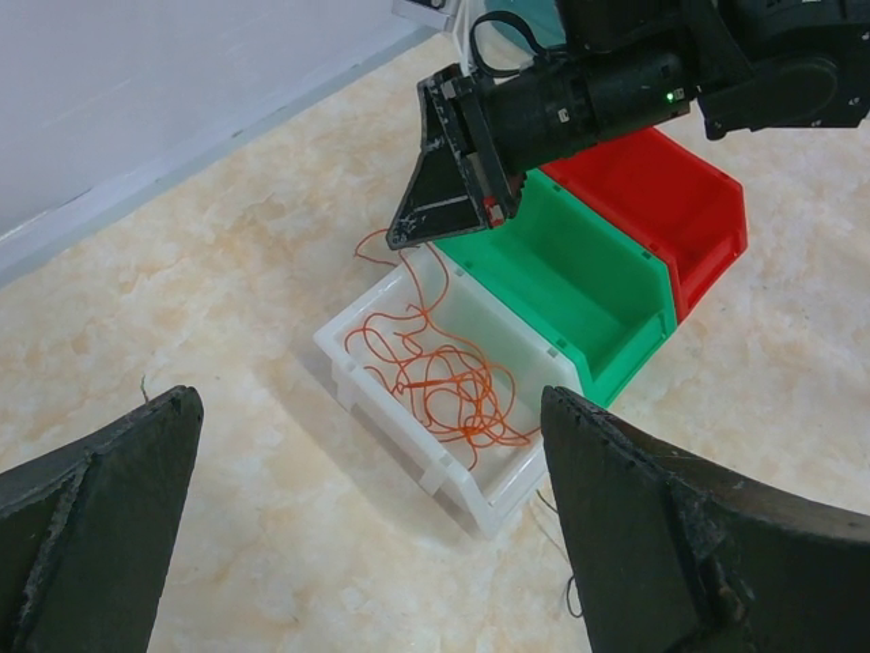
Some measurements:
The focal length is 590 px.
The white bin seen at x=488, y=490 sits 28.7 centimeters from the gripper's fingertips.
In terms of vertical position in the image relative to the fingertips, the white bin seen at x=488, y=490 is further down.
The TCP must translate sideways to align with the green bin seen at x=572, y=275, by 18.0 centimeters right.
